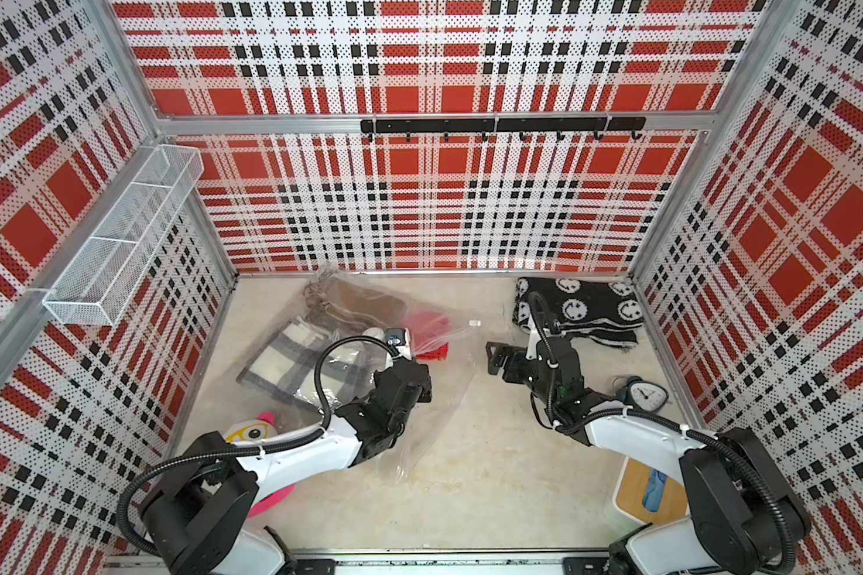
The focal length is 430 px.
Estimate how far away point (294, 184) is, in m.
1.05
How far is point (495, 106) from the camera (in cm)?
90.9
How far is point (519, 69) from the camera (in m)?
0.85
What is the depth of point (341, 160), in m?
1.00
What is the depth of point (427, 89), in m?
0.88
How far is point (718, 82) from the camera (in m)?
0.87
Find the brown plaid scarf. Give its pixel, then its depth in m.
(329, 298), 1.098 m
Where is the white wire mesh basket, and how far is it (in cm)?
(91, 290), 69.3 cm
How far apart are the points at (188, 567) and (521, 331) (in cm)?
85.8
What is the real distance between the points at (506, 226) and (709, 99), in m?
0.51
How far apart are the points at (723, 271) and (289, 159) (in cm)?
100.3
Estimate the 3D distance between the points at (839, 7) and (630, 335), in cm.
66.7
